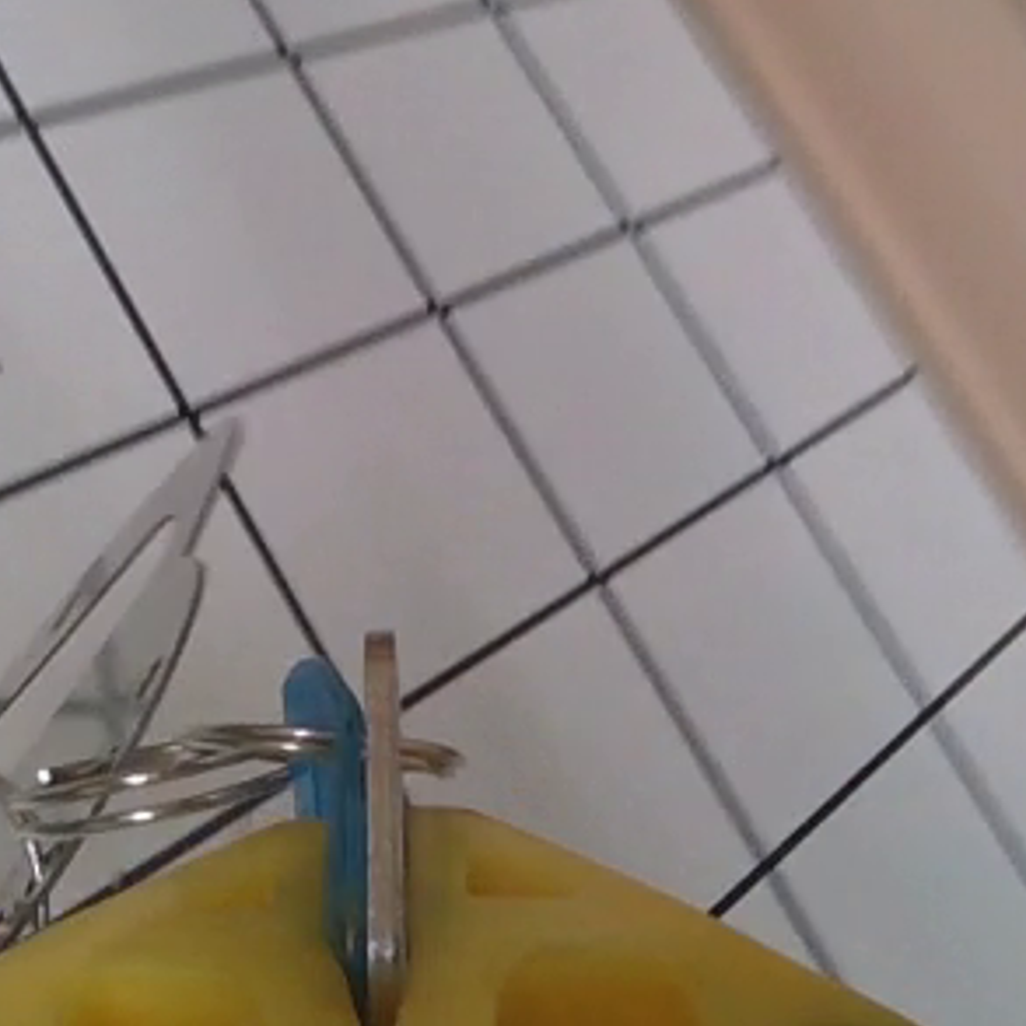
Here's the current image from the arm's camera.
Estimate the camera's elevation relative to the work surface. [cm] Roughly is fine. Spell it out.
thirty-three centimetres
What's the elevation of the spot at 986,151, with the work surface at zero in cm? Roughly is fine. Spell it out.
five centimetres
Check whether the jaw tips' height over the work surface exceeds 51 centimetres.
no
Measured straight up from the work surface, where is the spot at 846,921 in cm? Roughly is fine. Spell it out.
zero centimetres
